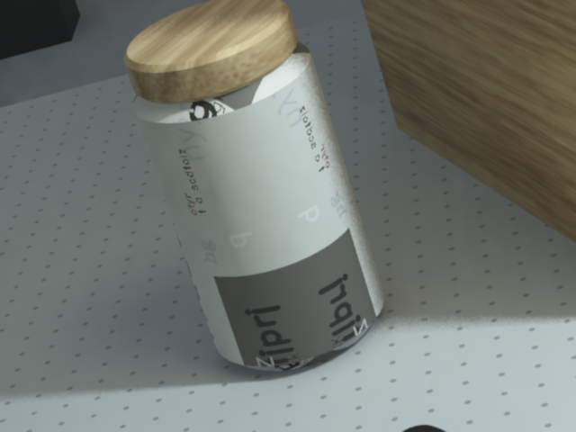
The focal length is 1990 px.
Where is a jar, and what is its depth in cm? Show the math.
Pixel: (254, 183)
Opposite edges: (195, 6), (319, 361)
Size in pixels = sqrt((319 - 195)^2 + (361 - 6)^2) = 376 px
Actual size: about 13.6 cm
Distance from the camera = focal length * actual size / size in pixels = 1990 * 13.6 / 376 = 72.0 cm
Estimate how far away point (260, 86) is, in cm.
67.9
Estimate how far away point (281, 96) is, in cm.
68.1
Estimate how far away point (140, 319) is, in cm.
79.7
